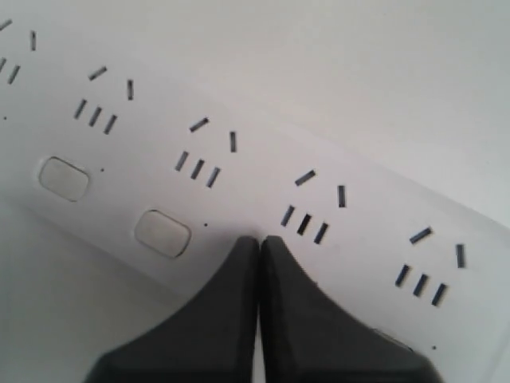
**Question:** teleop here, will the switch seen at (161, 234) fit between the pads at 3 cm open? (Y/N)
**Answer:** Y

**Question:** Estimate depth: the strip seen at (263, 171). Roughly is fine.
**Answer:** 14 cm

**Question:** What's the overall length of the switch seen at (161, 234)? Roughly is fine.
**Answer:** 2 cm

